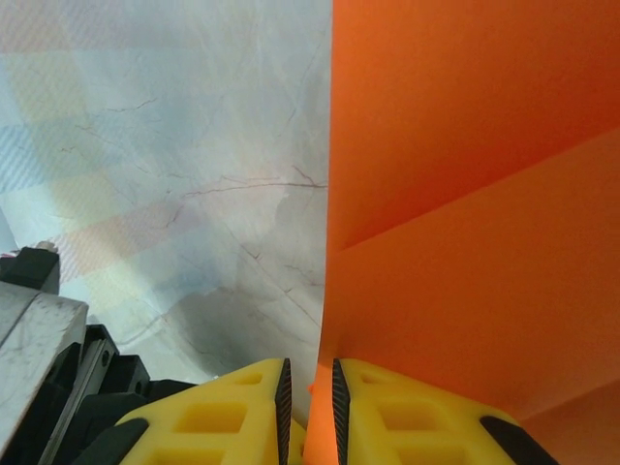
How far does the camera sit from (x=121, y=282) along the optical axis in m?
0.24

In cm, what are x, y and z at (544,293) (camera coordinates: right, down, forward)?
(4.0, 1.0, 6.2)

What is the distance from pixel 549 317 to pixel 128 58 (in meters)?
0.14

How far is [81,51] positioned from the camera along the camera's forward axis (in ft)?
0.50

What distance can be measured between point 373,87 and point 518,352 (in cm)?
5.4

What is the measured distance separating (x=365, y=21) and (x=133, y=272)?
0.629ft

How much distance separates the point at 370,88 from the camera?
0.07m

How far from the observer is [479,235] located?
0.07 m

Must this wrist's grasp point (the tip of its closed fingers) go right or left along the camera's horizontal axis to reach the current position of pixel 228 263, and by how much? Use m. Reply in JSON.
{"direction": "left", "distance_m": 0.029}

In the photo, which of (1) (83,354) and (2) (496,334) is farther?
(1) (83,354)

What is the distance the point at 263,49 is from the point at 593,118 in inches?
2.57

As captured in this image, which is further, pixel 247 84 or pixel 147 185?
pixel 147 185

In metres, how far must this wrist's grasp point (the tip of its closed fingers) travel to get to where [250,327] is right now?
0.05

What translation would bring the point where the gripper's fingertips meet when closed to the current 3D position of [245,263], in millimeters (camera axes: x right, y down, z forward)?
(-21, -25, 34)

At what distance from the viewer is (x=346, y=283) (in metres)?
0.08

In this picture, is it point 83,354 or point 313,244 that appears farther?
point 83,354

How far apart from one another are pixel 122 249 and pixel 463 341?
7.52 inches

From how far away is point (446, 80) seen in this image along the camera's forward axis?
2.37 inches

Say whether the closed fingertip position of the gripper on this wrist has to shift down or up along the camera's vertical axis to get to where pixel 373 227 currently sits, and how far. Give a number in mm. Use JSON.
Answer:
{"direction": "up", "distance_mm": 36}

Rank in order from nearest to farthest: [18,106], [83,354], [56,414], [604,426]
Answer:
[604,426]
[56,414]
[83,354]
[18,106]

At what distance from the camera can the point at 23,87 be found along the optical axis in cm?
22.4

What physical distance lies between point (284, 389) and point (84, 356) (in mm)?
99

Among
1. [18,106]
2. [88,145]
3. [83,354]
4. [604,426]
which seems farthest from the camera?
[18,106]

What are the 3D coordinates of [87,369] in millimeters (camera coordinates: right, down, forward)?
(-80, 50, 138)

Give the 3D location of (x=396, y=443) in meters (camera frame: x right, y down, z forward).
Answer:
(0.013, 0.031, 0.056)

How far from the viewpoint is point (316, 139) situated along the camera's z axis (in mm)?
86

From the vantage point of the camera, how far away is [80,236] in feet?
0.86
